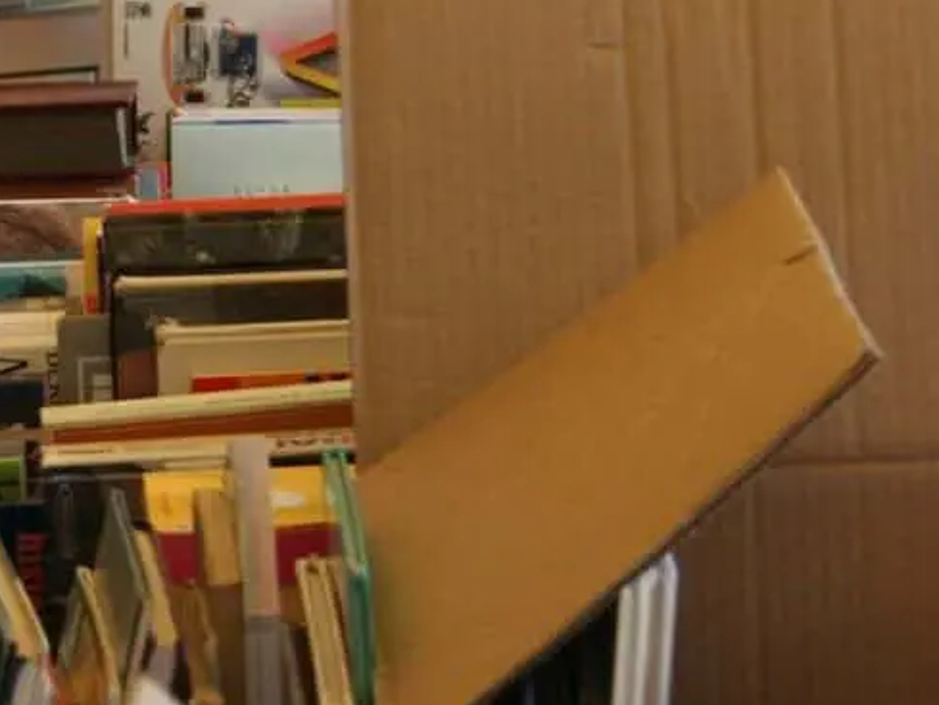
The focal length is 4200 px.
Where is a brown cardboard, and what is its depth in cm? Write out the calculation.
Position in the image: (561, 465)
Edge pixels: (381, 642), (818, 244)
Apparent size = √((818 − 381)² + (642 − 244)²) = 591 px
Actual size ≈ 24.8 cm
Distance from the camera = focal length × actual size / apparent size = 4200 × 24.8 / 591 = 176.2 cm
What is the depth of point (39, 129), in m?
2.417
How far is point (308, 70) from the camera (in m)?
2.429
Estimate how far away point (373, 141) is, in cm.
187.9
